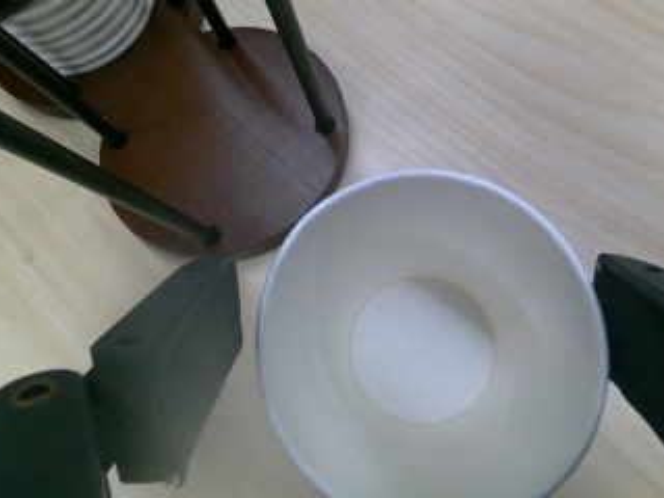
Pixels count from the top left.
<question>Less than 10 inches from the camera: is that where pixel column 81, row 330 is? Write 1 for yes and 0 for no.</question>
<answer>1</answer>
<question>Could you estimate how far pixel column 303, row 187 is from the camera? (Unit: inches) Round it.</question>
<answer>7 inches</answer>
<question>What is the Euclidean distance between pixel column 353, row 57 and the unmarked white paper cup @ column 430, row 343? (Unit: inches) Round it.</question>
<answer>5 inches</answer>
<question>Distance from camera to the unmarked white paper cup @ column 430, row 343: does it exceed 8 inches? Write 1 for yes and 0 for no.</question>
<answer>0</answer>
